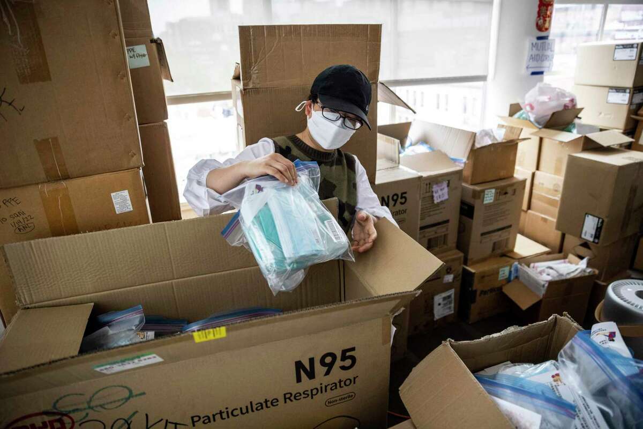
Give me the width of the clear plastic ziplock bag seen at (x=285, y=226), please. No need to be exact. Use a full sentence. Width-wise, the clear plastic ziplock bag seen at (x=285, y=226) comes in at 1 foot.
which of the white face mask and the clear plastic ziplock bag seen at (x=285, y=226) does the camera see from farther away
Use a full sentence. Given the white face mask and the clear plastic ziplock bag seen at (x=285, y=226), the farther one from the lens is the white face mask.
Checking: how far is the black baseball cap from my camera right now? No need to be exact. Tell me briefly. The black baseball cap sits 6 feet from the camera.
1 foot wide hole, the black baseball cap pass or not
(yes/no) yes
